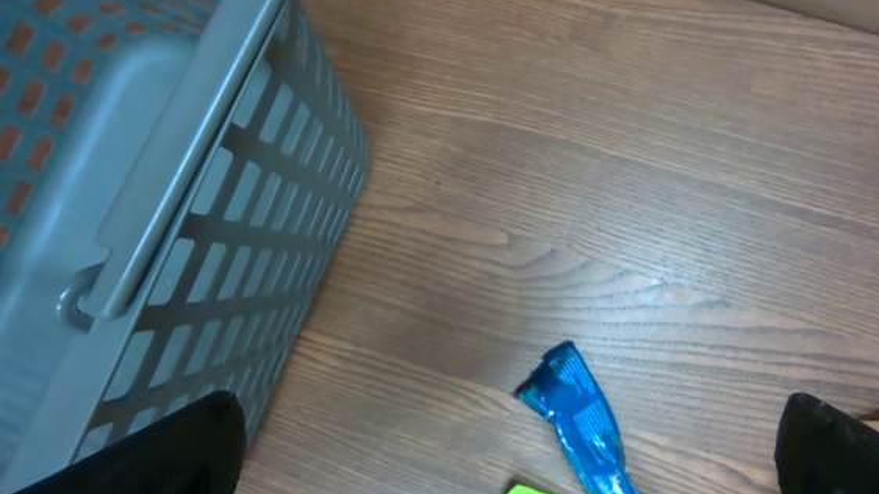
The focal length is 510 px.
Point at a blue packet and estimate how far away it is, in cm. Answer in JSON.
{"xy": [560, 394], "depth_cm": 38.2}
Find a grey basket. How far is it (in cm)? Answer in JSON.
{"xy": [185, 149], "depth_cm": 14.3}
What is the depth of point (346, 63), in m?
0.442
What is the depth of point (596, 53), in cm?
43.7
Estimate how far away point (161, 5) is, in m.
0.370
